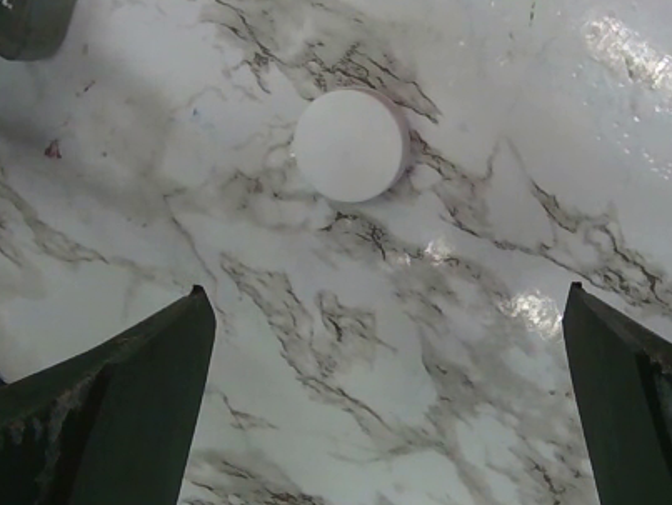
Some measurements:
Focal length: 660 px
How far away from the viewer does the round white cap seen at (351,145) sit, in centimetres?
22.2 centimetres.
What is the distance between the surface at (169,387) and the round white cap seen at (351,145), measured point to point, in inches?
4.6 inches.
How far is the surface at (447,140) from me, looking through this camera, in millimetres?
223 millimetres.
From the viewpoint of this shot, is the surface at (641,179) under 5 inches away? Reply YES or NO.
NO.
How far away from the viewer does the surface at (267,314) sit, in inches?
10.3 inches.
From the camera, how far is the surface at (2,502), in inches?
3.2 inches.
